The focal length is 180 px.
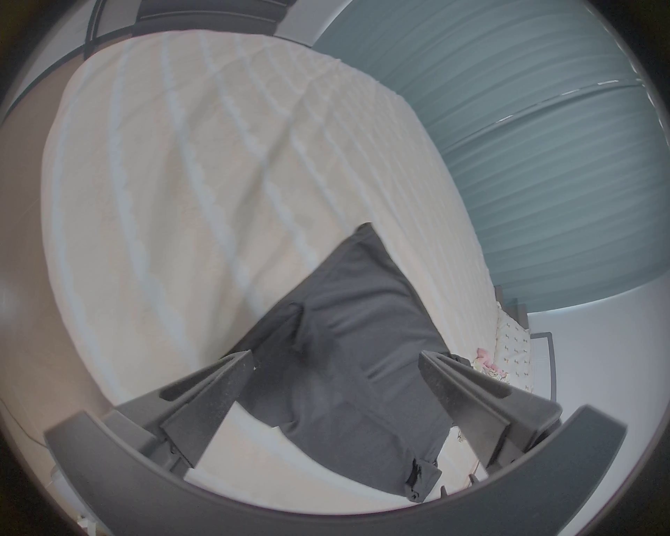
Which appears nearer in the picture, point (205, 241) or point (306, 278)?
point (205, 241)

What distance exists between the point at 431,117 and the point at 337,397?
5.508 ft

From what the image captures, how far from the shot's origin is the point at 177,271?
118 millimetres

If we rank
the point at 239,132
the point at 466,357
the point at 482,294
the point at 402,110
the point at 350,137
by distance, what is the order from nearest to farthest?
the point at 239,132 < the point at 350,137 < the point at 466,357 < the point at 402,110 < the point at 482,294

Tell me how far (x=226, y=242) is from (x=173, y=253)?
0.047 meters

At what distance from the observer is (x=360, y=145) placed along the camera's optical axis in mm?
325

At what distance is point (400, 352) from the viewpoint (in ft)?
0.840

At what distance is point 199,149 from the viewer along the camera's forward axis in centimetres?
14.0

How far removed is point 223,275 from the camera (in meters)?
0.140

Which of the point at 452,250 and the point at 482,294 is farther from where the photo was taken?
the point at 482,294

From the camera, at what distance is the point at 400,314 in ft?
0.893

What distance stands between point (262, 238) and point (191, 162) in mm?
110

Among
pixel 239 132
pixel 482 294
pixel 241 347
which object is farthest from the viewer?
pixel 482 294

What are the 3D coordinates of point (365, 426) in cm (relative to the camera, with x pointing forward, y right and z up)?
(19.1, 4.2, -21.2)

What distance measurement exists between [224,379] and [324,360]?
0.428 feet

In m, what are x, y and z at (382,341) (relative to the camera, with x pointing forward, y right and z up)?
(0.238, 0.068, -0.102)

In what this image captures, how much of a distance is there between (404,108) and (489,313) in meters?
1.262

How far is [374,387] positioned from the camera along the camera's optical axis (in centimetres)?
21.4

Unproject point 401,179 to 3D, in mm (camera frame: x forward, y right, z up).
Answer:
(402, 165, 217)

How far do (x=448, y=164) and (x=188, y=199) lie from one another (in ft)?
5.254

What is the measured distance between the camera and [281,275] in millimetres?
176

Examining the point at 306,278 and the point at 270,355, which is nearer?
the point at 270,355

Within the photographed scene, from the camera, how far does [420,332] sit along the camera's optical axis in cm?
30.0
